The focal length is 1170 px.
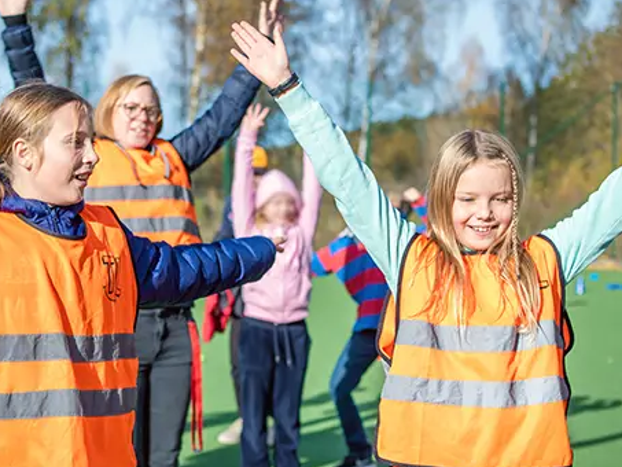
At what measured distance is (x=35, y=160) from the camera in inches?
120

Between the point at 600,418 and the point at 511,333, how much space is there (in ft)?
21.3

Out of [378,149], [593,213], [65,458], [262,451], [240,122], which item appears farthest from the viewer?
[378,149]

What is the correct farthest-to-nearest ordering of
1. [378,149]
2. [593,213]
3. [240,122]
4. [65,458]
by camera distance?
[378,149] → [240,122] → [593,213] → [65,458]

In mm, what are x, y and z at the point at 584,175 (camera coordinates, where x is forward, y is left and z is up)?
(31410, -7200, 1530)

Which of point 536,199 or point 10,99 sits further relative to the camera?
point 536,199

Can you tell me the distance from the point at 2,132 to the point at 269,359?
4.13 m

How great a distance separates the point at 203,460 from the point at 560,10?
137ft

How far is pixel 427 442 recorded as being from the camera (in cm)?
326

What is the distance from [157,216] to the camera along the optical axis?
4.83 metres

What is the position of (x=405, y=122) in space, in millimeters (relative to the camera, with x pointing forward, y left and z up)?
(30128, -2401, 2807)

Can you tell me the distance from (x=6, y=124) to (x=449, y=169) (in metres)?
1.25

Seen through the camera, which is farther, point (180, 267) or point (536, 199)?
point (536, 199)

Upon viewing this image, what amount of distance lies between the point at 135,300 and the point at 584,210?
1323 mm

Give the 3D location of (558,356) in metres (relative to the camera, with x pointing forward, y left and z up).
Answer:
(3.29, -0.69, -0.34)

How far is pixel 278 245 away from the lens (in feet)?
11.7

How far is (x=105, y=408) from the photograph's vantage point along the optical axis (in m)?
2.96

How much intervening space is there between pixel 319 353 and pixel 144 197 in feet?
29.3

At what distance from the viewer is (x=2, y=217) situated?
2.94 meters

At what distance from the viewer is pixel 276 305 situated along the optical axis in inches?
277

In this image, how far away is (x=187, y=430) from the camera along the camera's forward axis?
30.1ft

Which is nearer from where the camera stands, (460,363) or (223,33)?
(460,363)

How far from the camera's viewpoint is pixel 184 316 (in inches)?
195
